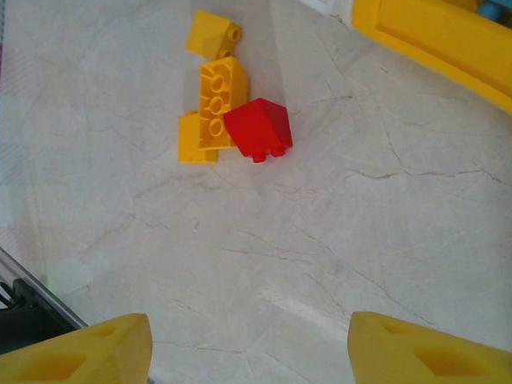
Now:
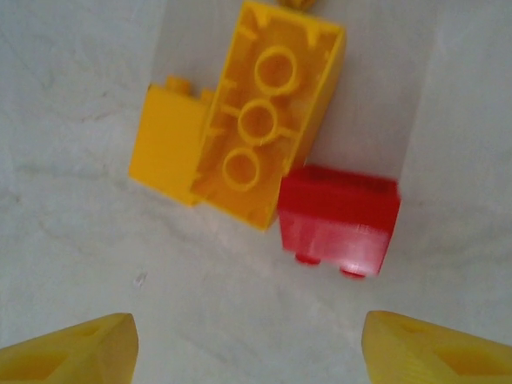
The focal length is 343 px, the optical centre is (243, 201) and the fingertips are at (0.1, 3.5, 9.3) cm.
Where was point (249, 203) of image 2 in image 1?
[222, 139]
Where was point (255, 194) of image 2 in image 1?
[224, 134]
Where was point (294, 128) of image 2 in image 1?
[228, 99]
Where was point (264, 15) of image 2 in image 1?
[209, 67]
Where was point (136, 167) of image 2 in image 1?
[180, 156]
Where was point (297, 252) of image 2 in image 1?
[251, 156]
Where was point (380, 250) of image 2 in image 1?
[275, 129]
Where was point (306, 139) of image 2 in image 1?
[236, 102]
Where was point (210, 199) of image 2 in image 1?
[207, 146]
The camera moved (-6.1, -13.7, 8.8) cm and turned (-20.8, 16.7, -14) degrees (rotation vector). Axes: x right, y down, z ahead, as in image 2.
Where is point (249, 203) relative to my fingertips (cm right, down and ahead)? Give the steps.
Same point in image 1: (222, 139)
Lens distortion: small
Corrected for the turn = (222, 139) rotated by (20.8, -16.7, 14) degrees = (142, -32)
Parallax in y = -32 − 203 = -235 px
Pixels from centre = -32 − 201 = -233 px
Depth = (focal length × move down − pixels from centre × move ahead) / parallax = (343 × (-13.7) − (-233) × 8.8) / (-235) = (-4699.1 − (-2050.4)) / (-235) = -2648.7 / (-235) = 11.3 cm
Right of the camera = (x − centre x) × depth / focal length = (249 − 243) × 11.3 / 343 = 0.2 cm
Down from the camera = (y − centre y) × depth / focal length = (203 − 201) × 11.3 / 343 = 0.1 cm
From the fingertips = (right, down, depth) − fingertips = (0.2, 0.1, 11.3) − (0.1, 3.5, 9.3) = (0.1, -3.4, 2.0) cm
Between the fingers? no
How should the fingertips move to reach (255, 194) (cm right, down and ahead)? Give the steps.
Same point in image 1: (224, 134)
Lens distortion: small
Corrected for the turn = (224, 134) rotated by (20.8, -16.7, 14) degrees = (146, -38)
Parallax in y = -38 − 194 = -232 px
Pixels from centre = -38 − 201 = -239 px
Depth = (focal length × move down − pixels from centre × move ahead) / parallax = (343 × (-13.7) − (-239) × 8.8) / (-232) = (-4699.1 − (-2103.2)) / (-232) = -2595.9 / (-232) = 11.2 cm
Right of the camera = (x − centre x) × depth / focal length = (255 − 243) × 11.2 / 343 = 0.4 cm
Down from the camera = (y − centre y) × depth / focal length = (194 − 201) × 11.2 / 343 = -0.2 cm
From the fingertips = (right, down, depth) − fingertips = (0.4, -0.2, 11.2) − (0.1, 3.5, 9.3) = (0.3, -3.7, 1.9) cm
Between the fingers? no
